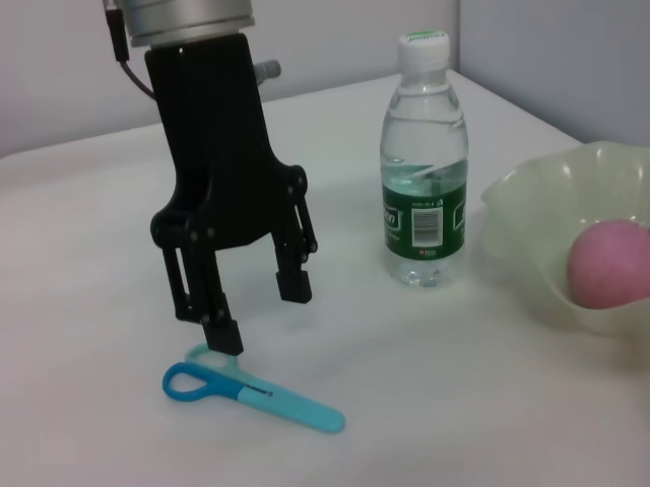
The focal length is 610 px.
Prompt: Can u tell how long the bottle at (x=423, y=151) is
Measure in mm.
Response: Roughly 179 mm.

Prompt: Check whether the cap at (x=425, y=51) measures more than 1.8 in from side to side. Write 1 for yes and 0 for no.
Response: 0

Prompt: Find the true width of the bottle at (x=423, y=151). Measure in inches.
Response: About 2.2 in across.

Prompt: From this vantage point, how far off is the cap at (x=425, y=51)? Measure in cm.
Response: Roughly 37.4 cm from the viewpoint.

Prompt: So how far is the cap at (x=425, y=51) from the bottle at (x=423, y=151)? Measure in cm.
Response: Around 6.3 cm, point to point.

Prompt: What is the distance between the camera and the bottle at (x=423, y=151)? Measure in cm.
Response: Roughly 40.3 cm from the viewpoint.

